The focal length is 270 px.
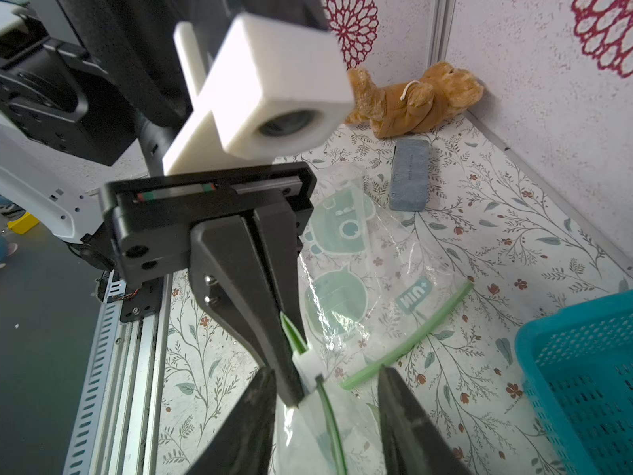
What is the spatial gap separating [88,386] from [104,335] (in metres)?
0.075

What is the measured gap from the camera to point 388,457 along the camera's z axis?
84mm

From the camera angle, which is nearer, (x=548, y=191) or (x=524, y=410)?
(x=524, y=410)

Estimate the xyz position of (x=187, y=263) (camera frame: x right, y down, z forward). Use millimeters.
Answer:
(-61, 11, 128)

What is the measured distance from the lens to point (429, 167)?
1.808 ft

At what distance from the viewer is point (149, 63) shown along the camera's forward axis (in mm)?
116

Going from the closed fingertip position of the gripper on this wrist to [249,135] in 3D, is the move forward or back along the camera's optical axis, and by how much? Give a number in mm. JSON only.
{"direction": "back", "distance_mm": 27}

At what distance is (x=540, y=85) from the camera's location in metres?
0.455

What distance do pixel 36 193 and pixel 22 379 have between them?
347 millimetres

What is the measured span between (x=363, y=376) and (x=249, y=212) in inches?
12.97

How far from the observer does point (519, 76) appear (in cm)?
49.0

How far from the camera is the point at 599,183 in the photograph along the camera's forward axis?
1.349ft

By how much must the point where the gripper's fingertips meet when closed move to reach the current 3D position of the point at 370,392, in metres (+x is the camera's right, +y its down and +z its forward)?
(0.070, 0.148, 0.266)

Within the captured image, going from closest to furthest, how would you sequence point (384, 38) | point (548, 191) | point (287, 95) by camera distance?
point (287, 95), point (548, 191), point (384, 38)

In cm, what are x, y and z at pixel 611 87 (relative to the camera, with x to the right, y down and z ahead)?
(42.1, -19.9, 35.6)

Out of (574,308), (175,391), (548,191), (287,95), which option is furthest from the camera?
(548,191)

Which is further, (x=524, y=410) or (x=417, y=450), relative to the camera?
(x=524, y=410)

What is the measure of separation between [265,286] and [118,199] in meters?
0.064

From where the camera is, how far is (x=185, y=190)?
0.378 ft

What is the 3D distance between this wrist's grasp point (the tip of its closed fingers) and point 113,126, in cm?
18.7

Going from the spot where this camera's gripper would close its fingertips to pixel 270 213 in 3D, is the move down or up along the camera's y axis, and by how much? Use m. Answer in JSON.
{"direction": "up", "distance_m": 0.060}

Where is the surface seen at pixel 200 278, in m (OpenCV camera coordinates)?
(-0.055, 0.018, 0.129)

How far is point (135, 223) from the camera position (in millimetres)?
100

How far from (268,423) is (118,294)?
1.913 feet

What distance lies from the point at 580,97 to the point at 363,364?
0.515 meters

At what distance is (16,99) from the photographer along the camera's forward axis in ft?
0.524
